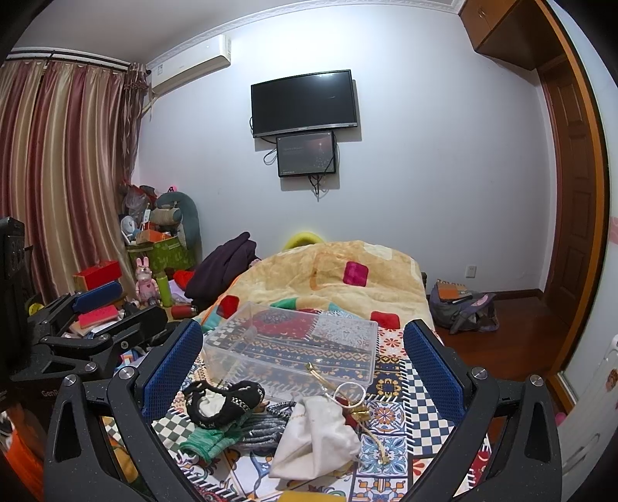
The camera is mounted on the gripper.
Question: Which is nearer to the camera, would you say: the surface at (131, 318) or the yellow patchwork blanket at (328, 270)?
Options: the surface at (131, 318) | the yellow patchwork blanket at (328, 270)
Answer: the surface at (131, 318)

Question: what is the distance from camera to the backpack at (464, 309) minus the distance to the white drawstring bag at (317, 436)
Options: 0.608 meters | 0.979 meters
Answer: 0.979 meters

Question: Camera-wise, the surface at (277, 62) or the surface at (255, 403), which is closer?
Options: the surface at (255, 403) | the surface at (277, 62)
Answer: the surface at (255, 403)

